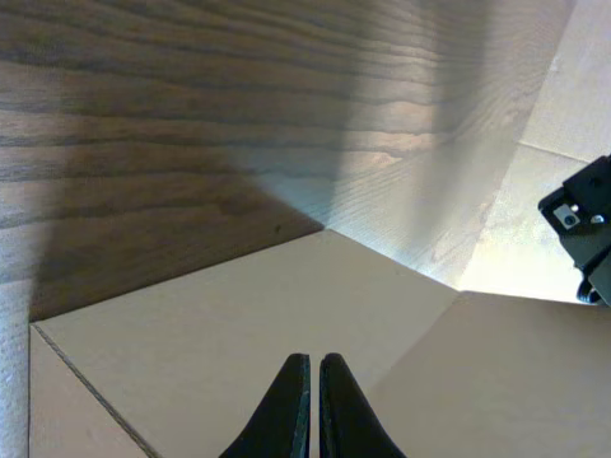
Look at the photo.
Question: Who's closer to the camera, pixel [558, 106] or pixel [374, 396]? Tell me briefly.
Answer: Depth-wise, of pixel [558, 106] and pixel [374, 396], the nearer is pixel [374, 396].

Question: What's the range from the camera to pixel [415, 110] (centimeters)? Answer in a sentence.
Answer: The distance between the camera and pixel [415, 110] comes out to 35.8 cm.

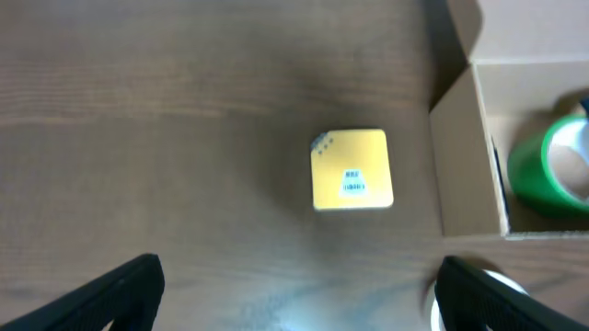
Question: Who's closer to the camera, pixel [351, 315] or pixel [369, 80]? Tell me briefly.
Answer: Depth-wise, of pixel [351, 315] and pixel [369, 80], the nearer is pixel [351, 315].

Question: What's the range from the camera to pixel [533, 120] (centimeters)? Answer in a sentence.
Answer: The distance between the camera and pixel [533, 120] comes out to 32.4 cm.

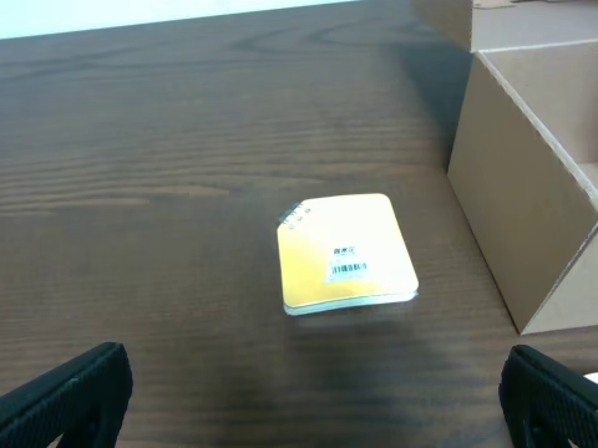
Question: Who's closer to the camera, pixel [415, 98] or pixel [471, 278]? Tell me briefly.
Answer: Depth-wise, of pixel [415, 98] and pixel [471, 278], the nearer is pixel [471, 278].

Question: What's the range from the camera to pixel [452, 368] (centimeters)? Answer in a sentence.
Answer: The distance between the camera and pixel [452, 368] comes out to 21.4 cm.

